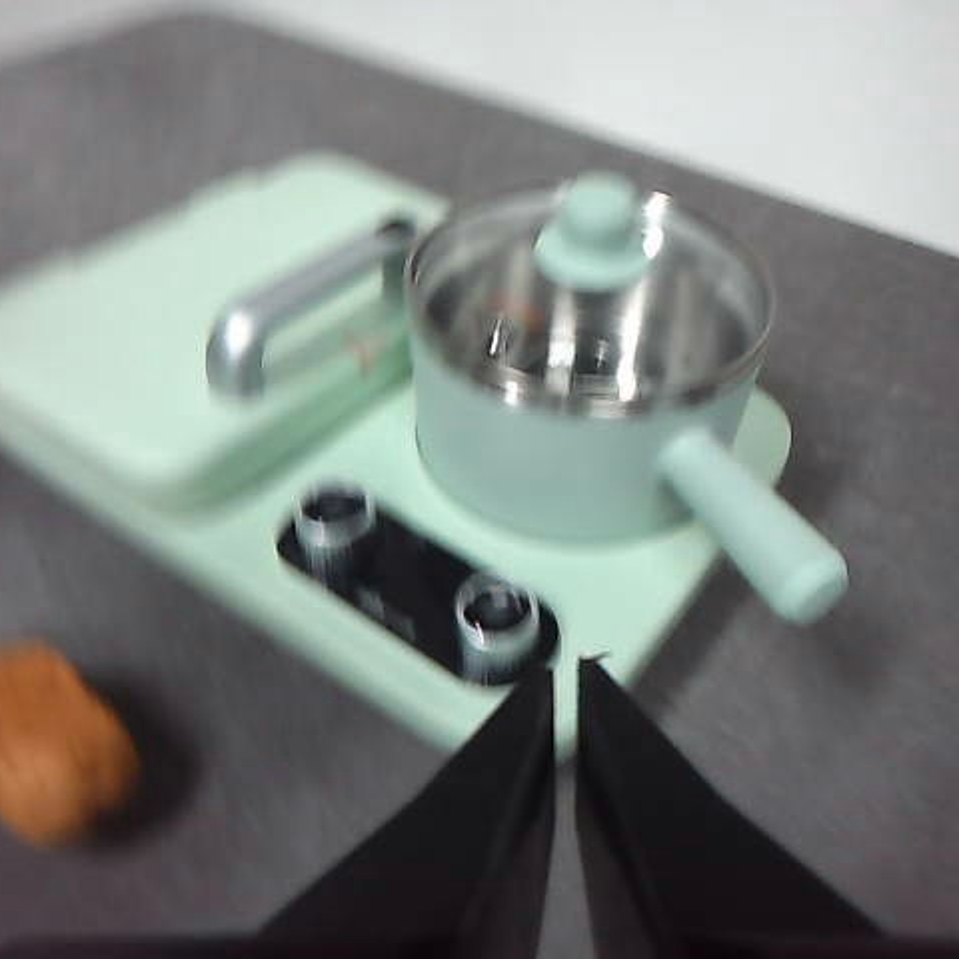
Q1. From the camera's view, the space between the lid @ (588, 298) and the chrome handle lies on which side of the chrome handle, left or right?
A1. Right.

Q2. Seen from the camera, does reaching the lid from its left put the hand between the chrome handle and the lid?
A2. Yes.

